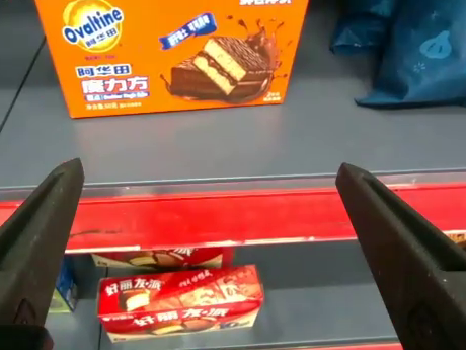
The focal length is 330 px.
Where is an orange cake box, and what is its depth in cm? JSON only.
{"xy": [153, 55], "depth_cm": 23.1}
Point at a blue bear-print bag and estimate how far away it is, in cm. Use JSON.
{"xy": [448, 61], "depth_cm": 22.9}
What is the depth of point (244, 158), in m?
0.228
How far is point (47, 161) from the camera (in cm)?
23.0
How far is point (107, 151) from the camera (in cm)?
23.5
